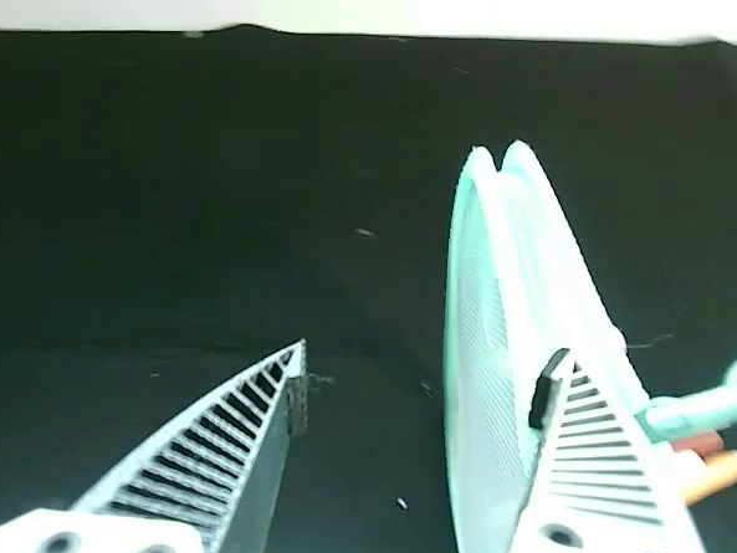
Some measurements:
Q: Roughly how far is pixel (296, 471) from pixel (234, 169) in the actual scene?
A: About 20 centimetres.
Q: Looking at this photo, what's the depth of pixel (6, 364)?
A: About 33 centimetres.
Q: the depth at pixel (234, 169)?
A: Depth: 38 centimetres.
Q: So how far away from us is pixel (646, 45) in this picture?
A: Maybe 45 centimetres.
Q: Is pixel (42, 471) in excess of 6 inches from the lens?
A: yes
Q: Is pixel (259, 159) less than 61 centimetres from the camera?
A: yes
